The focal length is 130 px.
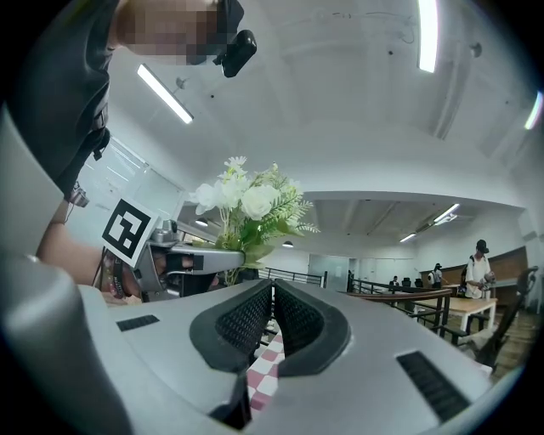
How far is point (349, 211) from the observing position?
4270mm

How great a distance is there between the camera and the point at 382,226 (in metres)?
4.47

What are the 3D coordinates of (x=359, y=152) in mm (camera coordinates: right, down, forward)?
(1316, -962, 1604)

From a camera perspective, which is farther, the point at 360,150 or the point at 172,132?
the point at 172,132

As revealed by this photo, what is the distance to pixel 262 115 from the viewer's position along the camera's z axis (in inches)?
86.24

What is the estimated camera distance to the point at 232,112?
85.30 inches

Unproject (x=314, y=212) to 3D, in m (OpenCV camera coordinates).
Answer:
(1.657, -0.130, 5.015)

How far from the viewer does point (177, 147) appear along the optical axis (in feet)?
8.63

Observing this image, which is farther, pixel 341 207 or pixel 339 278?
pixel 339 278

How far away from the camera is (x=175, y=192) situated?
254.3 centimetres

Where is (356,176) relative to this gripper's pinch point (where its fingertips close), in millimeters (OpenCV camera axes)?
(1117, -581, 1380)

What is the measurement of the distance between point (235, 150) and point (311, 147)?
5.980ft

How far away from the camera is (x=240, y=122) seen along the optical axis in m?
2.38

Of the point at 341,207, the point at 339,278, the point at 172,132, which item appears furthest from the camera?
the point at 339,278

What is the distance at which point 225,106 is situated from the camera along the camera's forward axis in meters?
2.04

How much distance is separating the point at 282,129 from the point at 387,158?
204.6 cm

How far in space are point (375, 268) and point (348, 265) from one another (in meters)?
1.52

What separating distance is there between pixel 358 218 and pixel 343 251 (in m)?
2.14

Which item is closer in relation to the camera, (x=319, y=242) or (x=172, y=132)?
(x=172, y=132)

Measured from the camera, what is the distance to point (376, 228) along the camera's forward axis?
4.71 m

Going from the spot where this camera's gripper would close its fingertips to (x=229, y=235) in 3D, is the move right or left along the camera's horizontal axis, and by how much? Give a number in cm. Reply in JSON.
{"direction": "left", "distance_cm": 5.9}

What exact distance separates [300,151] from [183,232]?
22.289ft

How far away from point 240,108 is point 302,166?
1.78 m

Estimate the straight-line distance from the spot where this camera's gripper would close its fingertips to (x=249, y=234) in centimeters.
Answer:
8.8

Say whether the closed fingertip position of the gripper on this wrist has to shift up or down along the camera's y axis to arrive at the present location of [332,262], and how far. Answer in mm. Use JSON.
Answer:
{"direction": "down", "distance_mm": 2650}

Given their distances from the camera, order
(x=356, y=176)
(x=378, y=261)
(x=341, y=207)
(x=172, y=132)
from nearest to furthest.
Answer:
(x=356, y=176) < (x=172, y=132) < (x=341, y=207) < (x=378, y=261)

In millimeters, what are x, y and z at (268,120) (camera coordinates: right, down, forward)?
(-97, -1975, 2279)
